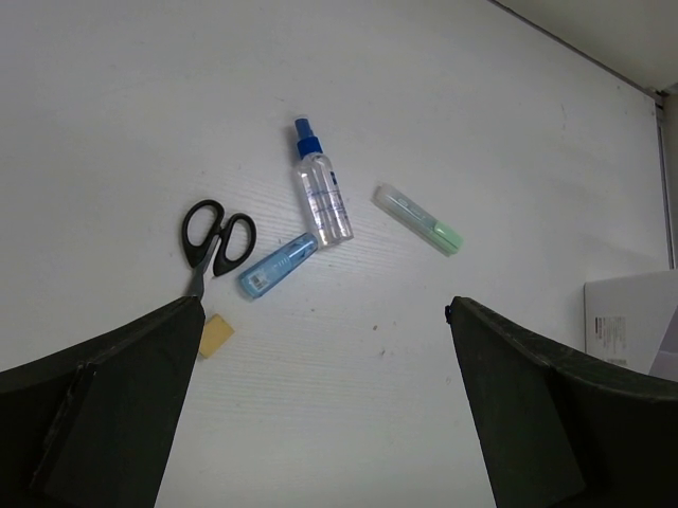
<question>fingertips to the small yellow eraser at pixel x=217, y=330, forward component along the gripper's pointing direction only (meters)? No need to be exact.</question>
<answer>0.09 meters or so.</answer>
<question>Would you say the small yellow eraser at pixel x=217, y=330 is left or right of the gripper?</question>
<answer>Hmm, left.</answer>
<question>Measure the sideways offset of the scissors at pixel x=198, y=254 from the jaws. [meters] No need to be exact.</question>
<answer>About 0.12 meters left.</answer>
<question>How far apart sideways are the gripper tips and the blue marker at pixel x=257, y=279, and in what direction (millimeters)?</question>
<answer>Close to 67 millimeters left.</answer>
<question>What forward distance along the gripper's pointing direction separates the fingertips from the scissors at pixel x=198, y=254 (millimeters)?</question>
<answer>Roughly 146 millimeters ahead of the tips.</answer>
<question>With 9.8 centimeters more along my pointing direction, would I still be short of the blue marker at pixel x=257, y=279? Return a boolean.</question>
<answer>true</answer>
